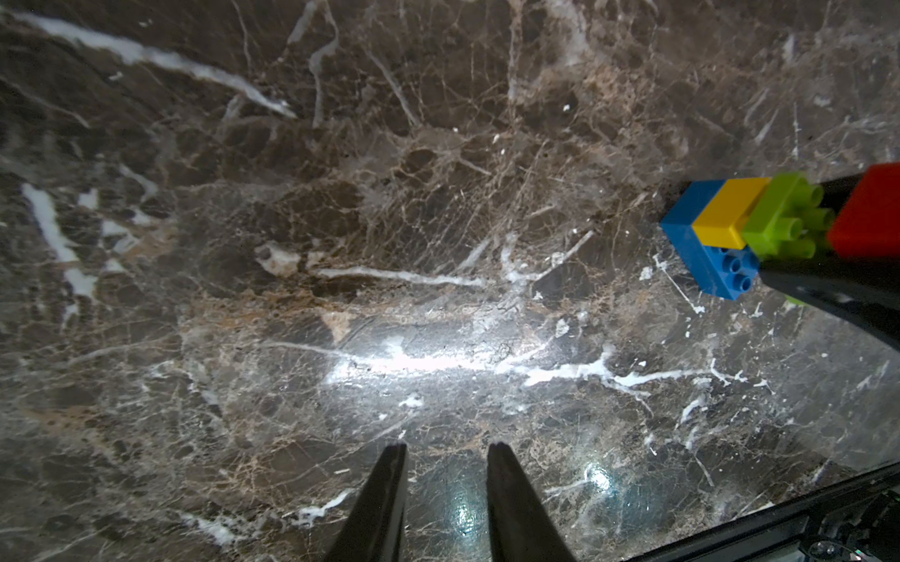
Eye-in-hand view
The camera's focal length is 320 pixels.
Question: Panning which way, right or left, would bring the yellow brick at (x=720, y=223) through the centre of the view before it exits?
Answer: Right.

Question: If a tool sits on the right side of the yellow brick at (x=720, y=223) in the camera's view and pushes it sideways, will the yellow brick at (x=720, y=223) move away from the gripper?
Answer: No.

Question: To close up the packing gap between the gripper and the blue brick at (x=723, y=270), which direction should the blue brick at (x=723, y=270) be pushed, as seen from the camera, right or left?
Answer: Left.

